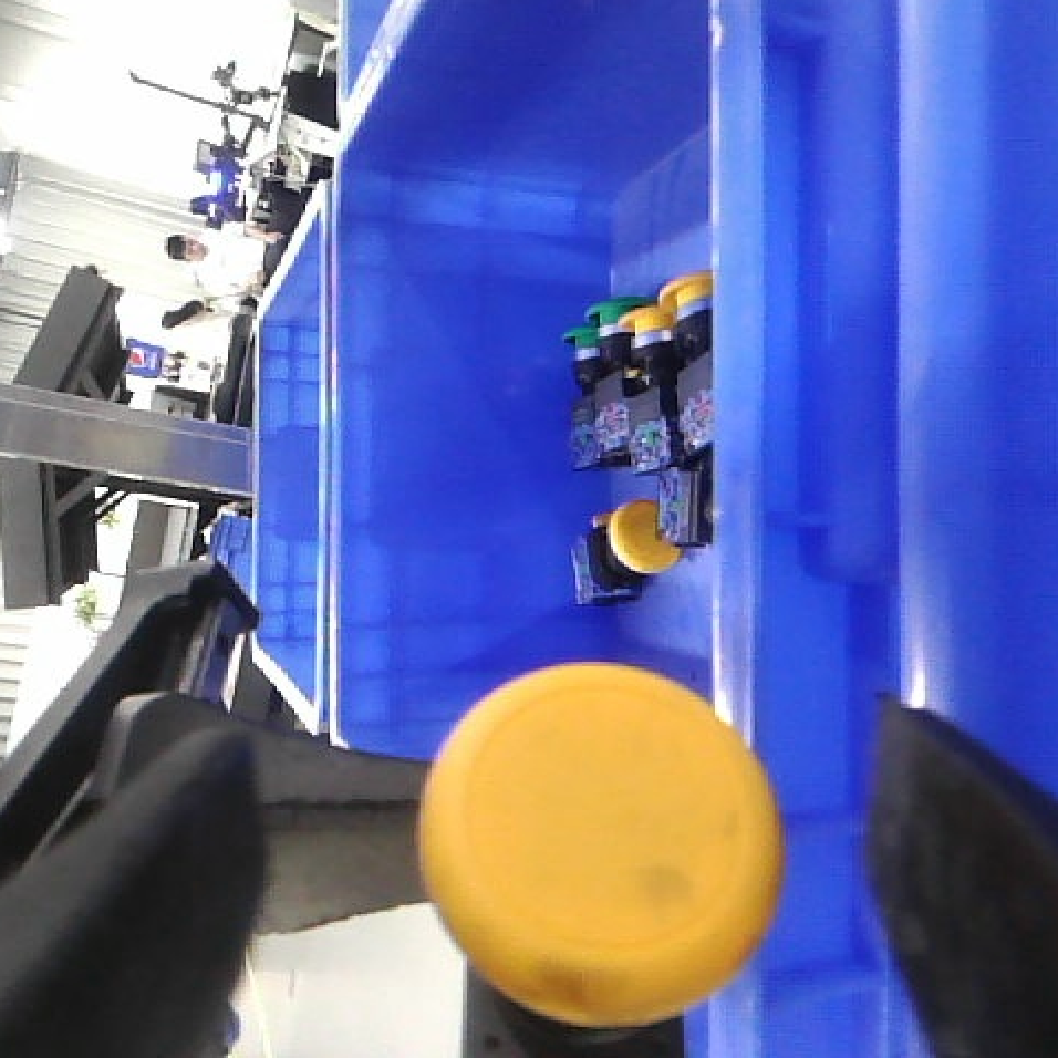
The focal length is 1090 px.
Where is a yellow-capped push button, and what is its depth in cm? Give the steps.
Pixel: (603, 835)
Opposite edges: (489, 695), (711, 991)
Span in pixels = sqrt((711 - 489)**2 + (991 - 695)**2) = 370 px
Physical span ~ 3.7 cm
Depth = focal length * physical span / span in pixels = 1090 * 3.7 / 370 = 10.9 cm
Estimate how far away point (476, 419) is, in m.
0.592
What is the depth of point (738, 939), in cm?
10.5
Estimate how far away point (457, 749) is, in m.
0.117
